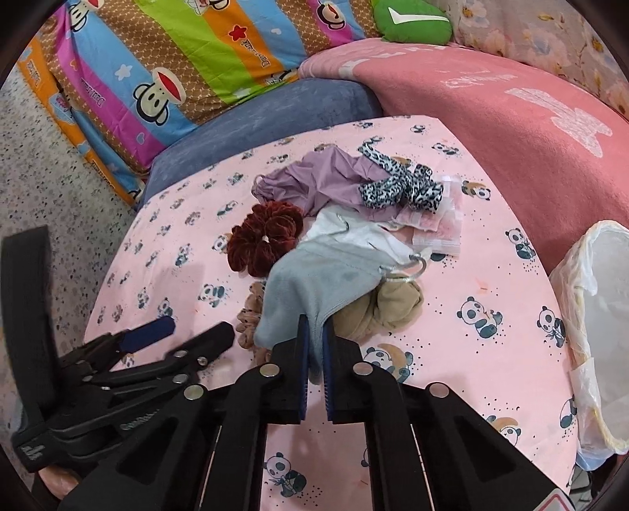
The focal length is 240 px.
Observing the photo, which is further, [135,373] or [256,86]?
[256,86]

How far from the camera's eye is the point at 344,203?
0.191 meters

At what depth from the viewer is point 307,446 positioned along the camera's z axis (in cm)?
13.2

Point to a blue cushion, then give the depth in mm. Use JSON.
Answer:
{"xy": [267, 110], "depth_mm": 597}

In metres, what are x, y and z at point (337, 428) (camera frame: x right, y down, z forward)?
(0.014, 0.108, 0.135)

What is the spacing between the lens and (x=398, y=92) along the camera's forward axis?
0.428m

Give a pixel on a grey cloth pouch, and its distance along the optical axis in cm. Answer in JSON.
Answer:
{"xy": [315, 283], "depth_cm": 13.3}

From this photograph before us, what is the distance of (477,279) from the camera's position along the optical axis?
0.526ft

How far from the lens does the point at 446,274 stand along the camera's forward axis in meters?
0.172

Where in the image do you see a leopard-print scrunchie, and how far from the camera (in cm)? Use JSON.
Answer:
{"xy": [401, 185], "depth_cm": 17.5}

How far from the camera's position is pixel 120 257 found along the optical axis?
38.0 cm

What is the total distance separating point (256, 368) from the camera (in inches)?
3.15

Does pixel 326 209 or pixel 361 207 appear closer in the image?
pixel 361 207

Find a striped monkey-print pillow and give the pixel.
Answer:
[177,59]

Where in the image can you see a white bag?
[598,315]

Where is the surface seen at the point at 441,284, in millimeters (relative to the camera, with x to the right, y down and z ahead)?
(96, 15, 169)

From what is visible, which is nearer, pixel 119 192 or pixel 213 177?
pixel 213 177

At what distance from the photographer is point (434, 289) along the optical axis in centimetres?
16.9

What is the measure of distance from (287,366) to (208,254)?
224mm

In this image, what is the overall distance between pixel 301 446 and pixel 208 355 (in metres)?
0.090

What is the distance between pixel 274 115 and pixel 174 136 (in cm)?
44.7

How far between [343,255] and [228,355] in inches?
5.18

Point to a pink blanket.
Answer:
(511, 118)
